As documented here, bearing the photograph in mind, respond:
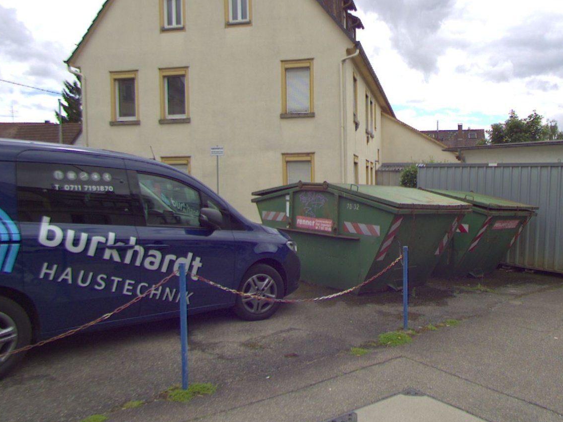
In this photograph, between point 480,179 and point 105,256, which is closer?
point 105,256

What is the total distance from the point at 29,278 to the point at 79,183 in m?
0.82

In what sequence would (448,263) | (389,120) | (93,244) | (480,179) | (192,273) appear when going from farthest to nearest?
(389,120)
(480,179)
(448,263)
(192,273)
(93,244)

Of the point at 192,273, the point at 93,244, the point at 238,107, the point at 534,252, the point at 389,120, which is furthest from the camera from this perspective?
the point at 389,120

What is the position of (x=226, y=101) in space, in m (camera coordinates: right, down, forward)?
(-1.91, -3.71, 17.64)

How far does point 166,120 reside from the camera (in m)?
18.3

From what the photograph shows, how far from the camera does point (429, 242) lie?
288 inches

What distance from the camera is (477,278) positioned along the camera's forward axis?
8435 mm

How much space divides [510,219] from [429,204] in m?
2.75

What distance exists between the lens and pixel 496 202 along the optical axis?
7772mm

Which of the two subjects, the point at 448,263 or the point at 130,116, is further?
the point at 130,116

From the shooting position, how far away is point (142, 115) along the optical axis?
18.6m

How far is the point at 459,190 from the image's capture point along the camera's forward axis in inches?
341

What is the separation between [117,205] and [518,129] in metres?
25.9

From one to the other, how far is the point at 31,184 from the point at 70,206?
1.36 feet

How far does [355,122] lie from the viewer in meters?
18.3

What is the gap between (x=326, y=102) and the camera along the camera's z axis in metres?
16.6

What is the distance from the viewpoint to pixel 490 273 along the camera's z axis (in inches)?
351

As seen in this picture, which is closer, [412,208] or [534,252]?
[412,208]

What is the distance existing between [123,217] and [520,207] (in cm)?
752

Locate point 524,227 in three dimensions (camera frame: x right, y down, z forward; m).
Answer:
(4.55, 0.31, 8.85)

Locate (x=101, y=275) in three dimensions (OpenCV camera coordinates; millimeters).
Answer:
(-1516, 525, 4378)

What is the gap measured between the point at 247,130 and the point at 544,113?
696 inches
